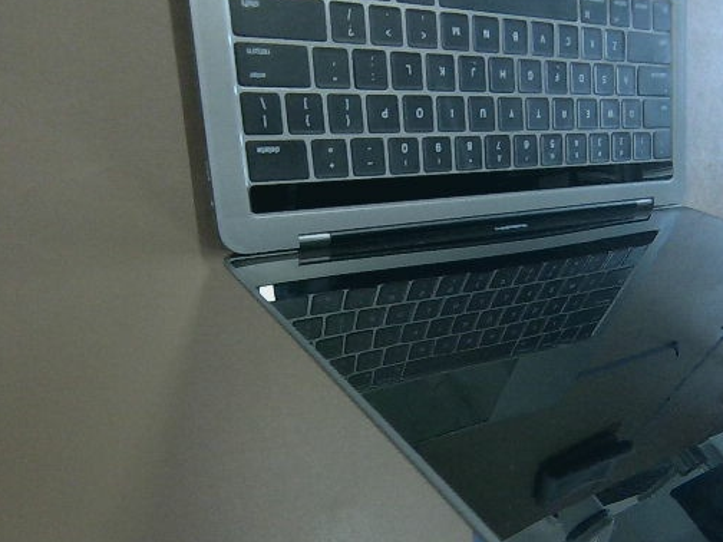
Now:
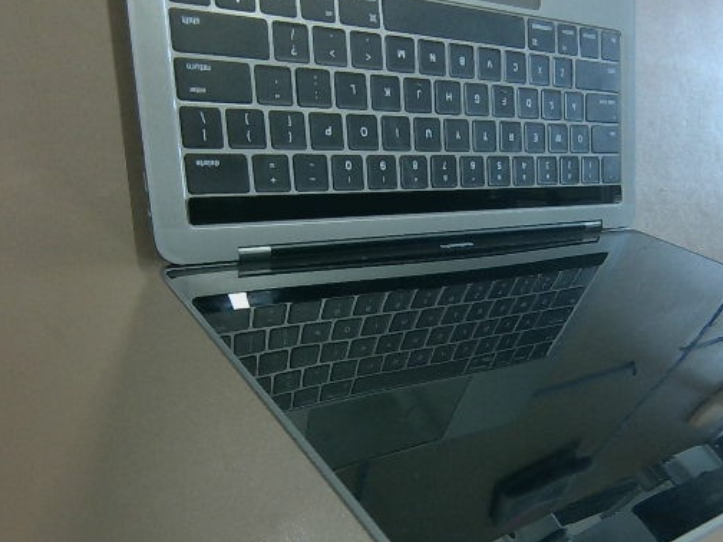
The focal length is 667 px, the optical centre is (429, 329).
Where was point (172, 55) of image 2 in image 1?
[233, 40]
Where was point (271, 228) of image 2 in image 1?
[331, 214]
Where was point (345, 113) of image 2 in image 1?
[401, 95]
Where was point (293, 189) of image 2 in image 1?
[351, 174]
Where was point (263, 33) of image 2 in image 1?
[320, 14]
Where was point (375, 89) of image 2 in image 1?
[430, 69]
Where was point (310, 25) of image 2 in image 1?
[366, 4]
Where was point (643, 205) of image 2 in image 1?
[693, 181]
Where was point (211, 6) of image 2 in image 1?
out of view
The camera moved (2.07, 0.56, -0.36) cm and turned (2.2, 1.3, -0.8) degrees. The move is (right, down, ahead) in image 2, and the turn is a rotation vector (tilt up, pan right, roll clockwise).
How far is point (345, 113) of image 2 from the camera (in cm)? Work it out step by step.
In image 1: (401, 95)
Lens distortion: small
Without the rotation = (401, 95) rotated by (-2.2, -1.3, 0.8) degrees = (389, 123)
Shift in x = 389 - 345 = 44 px
Pixels from centre = 389 - 429 = -40 px
Depth = (focal length × move right - pixels from centre × move ahead) / shift = (667 × 2.07 - (-40) × (-0.36)) / 44 = (1380.69 - 14.4) / 44 = 1366.29 / 44 = 31.1 cm
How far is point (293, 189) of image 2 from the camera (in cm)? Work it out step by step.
In image 1: (351, 174)
Lens distortion: small
Without the rotation = (351, 174) rotated by (-2.2, -1.3, 0.8) degrees = (338, 199)
Shift in x = 338 - 293 = 45 px
Pixels from centre = 338 - 429 = -91 px
Depth = (focal length × move right - pixels from centre × move ahead) / shift = (667 × 2.07 - (-91) × (-0.36)) / 45 = (1380.69 - 32.76) / 45 = 1347.93 / 45 = 30.0 cm
